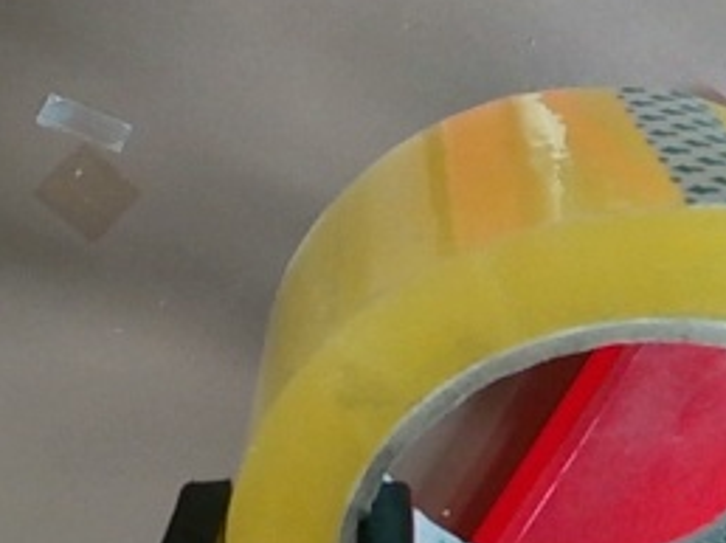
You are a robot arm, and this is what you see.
- Of pixel x=113, y=519 and the tape located at x=637, y=378, which is a longer way from the camera? Reply in plain English.
- That's the tape located at x=637, y=378.
- Which is farther out, pixel x=85, y=167 or pixel x=296, y=493? Reply in plain English.
- Pixel x=85, y=167 is the farther one.
- What's the range from the camera to pixel x=161, y=417? Roughly is fine. Reply in plain English.
- Maybe 0.42 m.
- Can you tell how far pixel x=7, y=7 is from the camera? Roughly is fine. Reply in plain English.
- It's 0.32 m away.
- Is the distance from the camera to pixel x=285, y=496 greater than the distance to pixel x=536, y=493? Answer yes or no.
- No.
- Say how far pixel x=85, y=167 is from pixel x=285, y=496. Roughly is fine. Reply in plain English.
- Around 0.24 m, point to point.
- need distance pixel x=536, y=493 to the tape located at x=637, y=378
Roughly is fine. Reply in plain English.
- They're about 0.08 m apart.
- How far are pixel x=7, y=7 and pixel x=113, y=519 from each other? Roughly is fine. Reply in plain English.
- It comes to 0.21 m.
